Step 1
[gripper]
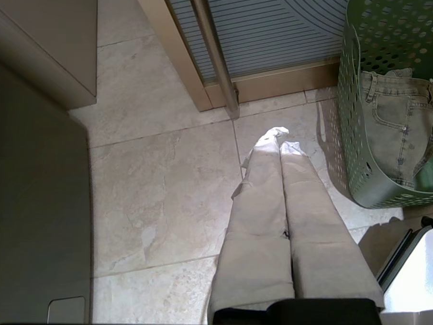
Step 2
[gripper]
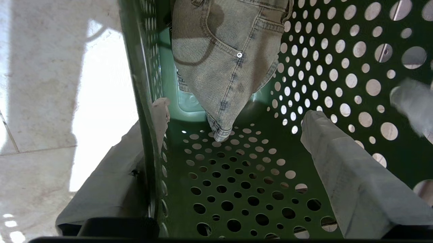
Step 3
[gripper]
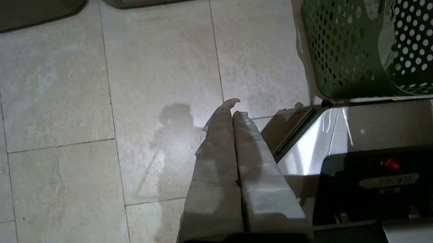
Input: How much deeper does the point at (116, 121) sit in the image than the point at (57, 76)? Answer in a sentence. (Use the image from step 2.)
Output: The point at (116, 121) is farther by 7.3 cm.
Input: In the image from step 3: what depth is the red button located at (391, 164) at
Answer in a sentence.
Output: The red button located at (391, 164) sits about 47.1 cm away.
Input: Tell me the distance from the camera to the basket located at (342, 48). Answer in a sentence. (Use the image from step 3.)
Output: It's 53.6 cm away.
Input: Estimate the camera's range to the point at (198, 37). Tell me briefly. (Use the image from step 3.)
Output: Somewhere near 74.8 cm.
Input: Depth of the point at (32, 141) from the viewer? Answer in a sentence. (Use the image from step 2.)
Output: It's about 41.1 cm away.
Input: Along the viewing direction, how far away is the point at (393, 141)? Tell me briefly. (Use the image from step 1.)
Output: Around 64.8 cm.
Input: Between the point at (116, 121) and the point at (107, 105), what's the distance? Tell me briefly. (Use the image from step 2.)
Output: Looks like 3.9 cm.
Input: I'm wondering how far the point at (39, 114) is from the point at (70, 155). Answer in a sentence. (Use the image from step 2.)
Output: It comes to 10.1 cm.
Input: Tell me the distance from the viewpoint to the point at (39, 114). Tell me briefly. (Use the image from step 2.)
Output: Looks like 39.6 cm.
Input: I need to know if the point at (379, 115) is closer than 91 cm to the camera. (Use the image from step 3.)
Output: Yes.
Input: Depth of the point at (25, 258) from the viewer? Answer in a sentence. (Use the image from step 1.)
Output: Its depth is about 53.4 cm.
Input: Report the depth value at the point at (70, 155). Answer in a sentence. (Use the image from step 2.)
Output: The camera is 45.0 cm from the point at (70, 155).
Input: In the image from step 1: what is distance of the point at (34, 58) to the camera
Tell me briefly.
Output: 67.7 cm, roughly.
